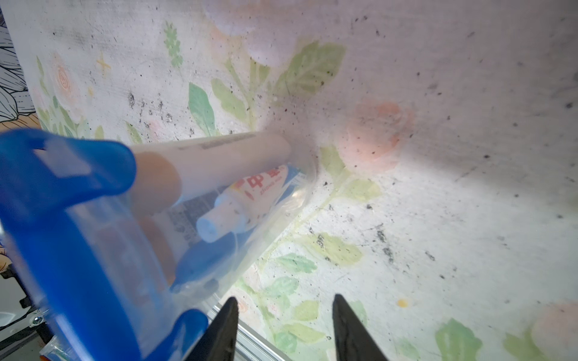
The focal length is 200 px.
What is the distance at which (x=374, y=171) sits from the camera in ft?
0.487

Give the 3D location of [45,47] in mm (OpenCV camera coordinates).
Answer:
(-372, -207, 317)

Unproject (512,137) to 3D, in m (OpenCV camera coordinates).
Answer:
(0.124, -0.026, 0.109)

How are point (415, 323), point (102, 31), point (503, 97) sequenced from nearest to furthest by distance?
point (503, 97), point (415, 323), point (102, 31)

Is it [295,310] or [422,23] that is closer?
[422,23]

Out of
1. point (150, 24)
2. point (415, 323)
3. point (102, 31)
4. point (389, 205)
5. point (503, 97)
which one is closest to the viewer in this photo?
point (503, 97)

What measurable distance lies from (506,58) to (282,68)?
0.419ft

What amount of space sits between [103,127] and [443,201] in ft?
1.434

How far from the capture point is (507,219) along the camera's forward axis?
121 millimetres

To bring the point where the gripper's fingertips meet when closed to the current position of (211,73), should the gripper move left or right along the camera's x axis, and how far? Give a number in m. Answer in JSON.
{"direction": "left", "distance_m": 0.068}

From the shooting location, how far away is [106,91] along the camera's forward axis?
10.94 inches

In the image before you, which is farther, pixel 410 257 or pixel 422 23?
pixel 410 257

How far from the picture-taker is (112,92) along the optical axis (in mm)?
272

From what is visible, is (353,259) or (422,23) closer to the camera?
(422,23)

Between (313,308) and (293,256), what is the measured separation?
63mm

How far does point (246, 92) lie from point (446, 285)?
21.4cm

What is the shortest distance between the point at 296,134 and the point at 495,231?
14.4 centimetres

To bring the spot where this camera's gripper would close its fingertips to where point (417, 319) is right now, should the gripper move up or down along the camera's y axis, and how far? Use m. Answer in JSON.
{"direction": "down", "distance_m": 0.052}

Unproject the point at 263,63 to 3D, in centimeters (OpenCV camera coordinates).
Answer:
(-1.6, -9.3, 16.1)

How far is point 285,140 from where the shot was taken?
6.80 inches

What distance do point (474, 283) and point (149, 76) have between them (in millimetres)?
347

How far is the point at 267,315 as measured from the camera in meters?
0.271

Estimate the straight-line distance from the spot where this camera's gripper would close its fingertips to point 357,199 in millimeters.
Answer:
98

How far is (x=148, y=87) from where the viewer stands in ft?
0.772

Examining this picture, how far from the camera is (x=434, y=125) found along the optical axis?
12.3cm

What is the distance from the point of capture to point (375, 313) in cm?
18.8

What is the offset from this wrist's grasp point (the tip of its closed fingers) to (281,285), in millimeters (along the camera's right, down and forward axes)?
(-3, 56, 143)
